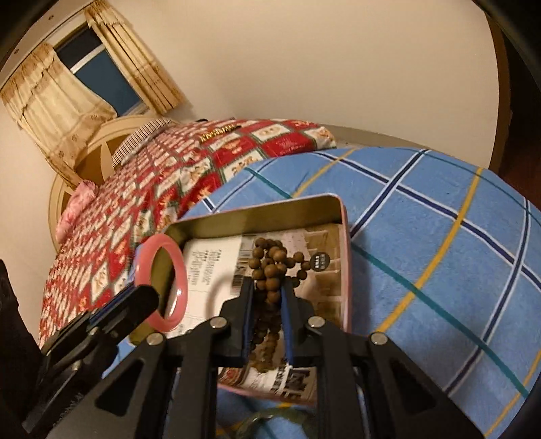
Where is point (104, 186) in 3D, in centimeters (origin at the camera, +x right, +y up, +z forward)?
(-141.0, 38.9, 139.1)

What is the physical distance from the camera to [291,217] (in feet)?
0.617

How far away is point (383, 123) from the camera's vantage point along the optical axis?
93.9 centimetres

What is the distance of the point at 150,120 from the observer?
5.067ft

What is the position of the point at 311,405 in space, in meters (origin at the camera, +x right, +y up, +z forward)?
(0.025, -0.093, 0.078)

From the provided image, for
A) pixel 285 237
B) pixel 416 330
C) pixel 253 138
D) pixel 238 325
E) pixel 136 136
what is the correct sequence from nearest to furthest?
pixel 238 325 < pixel 416 330 < pixel 285 237 < pixel 253 138 < pixel 136 136

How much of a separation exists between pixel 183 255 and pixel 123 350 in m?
0.157

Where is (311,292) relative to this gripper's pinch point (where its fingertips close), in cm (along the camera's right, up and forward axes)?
(3.7, -1.4, 3.1)

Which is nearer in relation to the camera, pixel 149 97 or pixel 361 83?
pixel 361 83

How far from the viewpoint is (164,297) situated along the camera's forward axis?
211 millimetres

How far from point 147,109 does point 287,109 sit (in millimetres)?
1360

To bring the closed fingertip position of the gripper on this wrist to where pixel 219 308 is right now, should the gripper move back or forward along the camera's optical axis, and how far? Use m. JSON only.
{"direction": "forward", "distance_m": 0.058}

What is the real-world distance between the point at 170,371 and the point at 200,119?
2.375 meters

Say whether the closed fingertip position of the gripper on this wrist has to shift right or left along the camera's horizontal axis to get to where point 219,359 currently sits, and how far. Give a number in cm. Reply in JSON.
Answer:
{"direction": "left", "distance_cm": 1.8}

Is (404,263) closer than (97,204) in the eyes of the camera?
Yes

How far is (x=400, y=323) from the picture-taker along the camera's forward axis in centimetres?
11.3

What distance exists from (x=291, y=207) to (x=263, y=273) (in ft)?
0.245

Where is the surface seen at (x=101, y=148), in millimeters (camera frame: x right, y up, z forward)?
(-1569, 789, 1410)

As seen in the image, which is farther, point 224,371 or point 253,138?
point 253,138

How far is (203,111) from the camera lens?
1930mm

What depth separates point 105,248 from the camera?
426 millimetres

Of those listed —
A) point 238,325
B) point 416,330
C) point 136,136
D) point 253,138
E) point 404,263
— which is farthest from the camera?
point 136,136

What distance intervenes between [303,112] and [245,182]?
4.626 ft

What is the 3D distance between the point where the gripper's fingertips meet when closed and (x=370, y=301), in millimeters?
81

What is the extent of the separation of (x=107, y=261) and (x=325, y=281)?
18.31 inches

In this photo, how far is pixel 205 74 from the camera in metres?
1.693

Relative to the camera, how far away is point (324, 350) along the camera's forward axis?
6.2 cm
